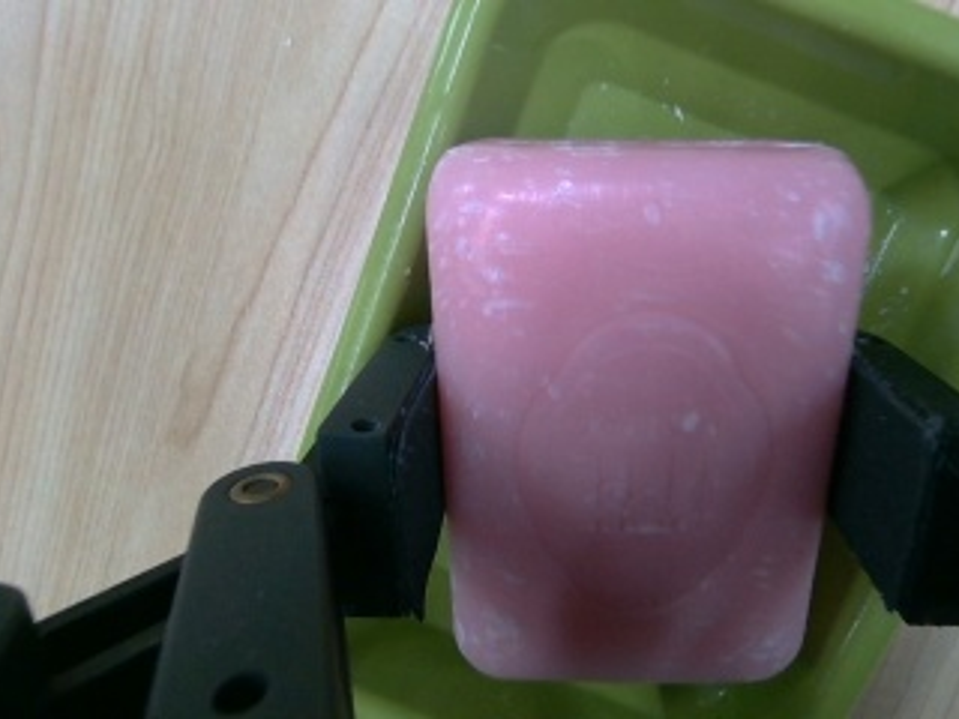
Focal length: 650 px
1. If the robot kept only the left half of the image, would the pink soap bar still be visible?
no
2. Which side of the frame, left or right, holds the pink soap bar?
right
